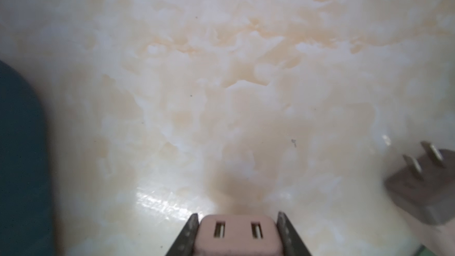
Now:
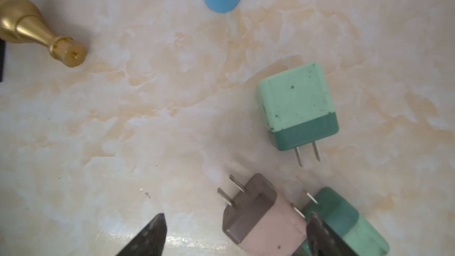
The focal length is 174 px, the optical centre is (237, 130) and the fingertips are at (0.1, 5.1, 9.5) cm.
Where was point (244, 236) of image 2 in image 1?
[449, 218]
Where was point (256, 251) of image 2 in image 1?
out of view
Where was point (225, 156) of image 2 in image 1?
[401, 118]
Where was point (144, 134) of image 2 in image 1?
[311, 67]
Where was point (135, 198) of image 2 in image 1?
[277, 143]
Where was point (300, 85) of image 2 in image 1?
out of view
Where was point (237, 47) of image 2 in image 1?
out of view
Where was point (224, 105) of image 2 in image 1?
[422, 55]
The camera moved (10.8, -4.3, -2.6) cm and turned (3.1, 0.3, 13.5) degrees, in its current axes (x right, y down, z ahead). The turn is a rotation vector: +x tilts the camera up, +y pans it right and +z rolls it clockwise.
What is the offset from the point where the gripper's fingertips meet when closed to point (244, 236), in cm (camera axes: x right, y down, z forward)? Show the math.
In image 1: (449, 218)
Lens distortion: small
Corrected for the turn = (449, 218) rotated by (-3.1, -0.3, -13.5) degrees = (467, 176)
Shift in x = 467 - 244 = 223 px
Pixels from centre = 467 - 237 = 230 px
Depth = (focal length * move right - pixels from centre * move ahead) / shift = (174 * 10.8 - 230 * (-2.6)) / 223 = (1879.2 - (-598)) / 223 = 2477.2 / 223 = 11.1 cm
Right of the camera ~ 0.4 cm
Down from the camera ~ 6.3 cm
Offset = (right, down, depth) - fingertips = (0.4, 6.3, 11.1) - (0.1, 5.1, 9.5) = (0.3, 1.2, 1.6) cm
Would closing now pinch that exact spot? maybe
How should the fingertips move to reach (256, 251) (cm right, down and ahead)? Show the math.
In image 1: out of view, so can't triangulate
Depth by eye ~ 11.2 cm
Right of the camera ~ 1.2 cm
Down from the camera ~ 7.3 cm
Offset = (right, down, depth) - fingertips = (1.2, 7.3, 11.2) - (0.1, 5.1, 9.5) = (1.1, 2.2, 1.7) cm
Would closing now pinch that exact spot? no
